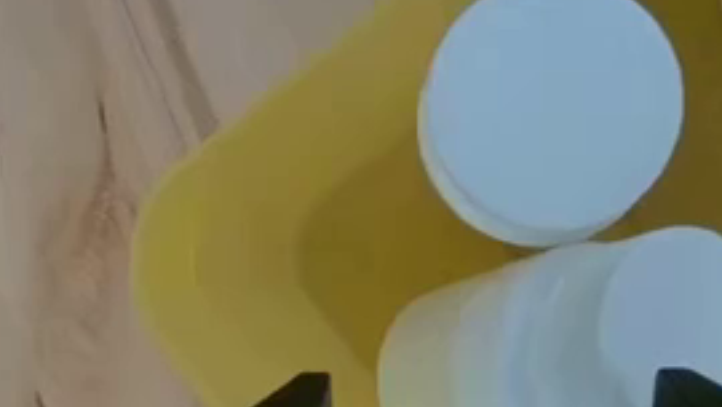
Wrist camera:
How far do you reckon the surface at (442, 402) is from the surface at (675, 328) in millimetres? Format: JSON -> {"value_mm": 51}
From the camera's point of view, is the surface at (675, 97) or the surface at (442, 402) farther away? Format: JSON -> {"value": "surface at (442, 402)"}
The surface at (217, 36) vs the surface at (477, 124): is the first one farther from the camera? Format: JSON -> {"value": true}
